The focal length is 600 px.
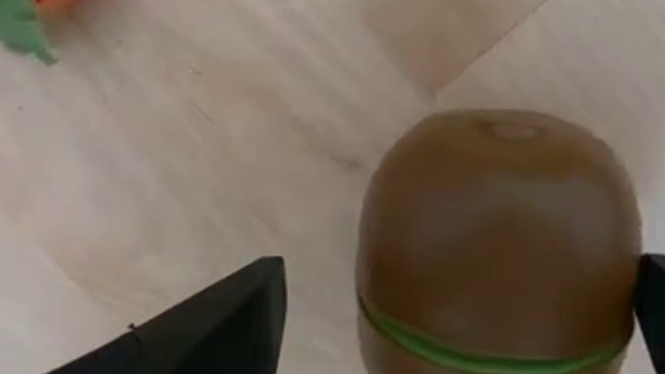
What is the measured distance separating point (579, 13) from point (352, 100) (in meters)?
0.054

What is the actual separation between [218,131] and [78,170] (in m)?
0.036

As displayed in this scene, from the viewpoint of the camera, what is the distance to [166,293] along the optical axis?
0.532ft

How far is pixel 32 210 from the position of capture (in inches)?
6.24

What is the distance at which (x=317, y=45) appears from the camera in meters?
0.136

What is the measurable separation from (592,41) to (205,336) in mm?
103

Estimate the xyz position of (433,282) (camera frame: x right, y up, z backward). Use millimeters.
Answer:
(18, -17, -103)

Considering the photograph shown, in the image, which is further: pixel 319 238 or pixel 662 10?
pixel 319 238

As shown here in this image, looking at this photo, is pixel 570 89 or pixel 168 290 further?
pixel 168 290

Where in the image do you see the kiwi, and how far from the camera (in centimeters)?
(496, 301), 10.1 centimeters

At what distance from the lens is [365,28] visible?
13.4 centimetres

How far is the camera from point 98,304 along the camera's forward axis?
0.165m

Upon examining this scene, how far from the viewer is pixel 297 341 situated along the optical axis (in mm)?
162

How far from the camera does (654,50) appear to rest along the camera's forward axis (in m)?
0.126

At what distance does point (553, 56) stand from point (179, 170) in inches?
3.62

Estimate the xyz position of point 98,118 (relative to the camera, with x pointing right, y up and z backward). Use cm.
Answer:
(-5.4, 1.6, -14.8)

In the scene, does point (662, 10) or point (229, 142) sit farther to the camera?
point (229, 142)

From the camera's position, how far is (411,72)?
135mm
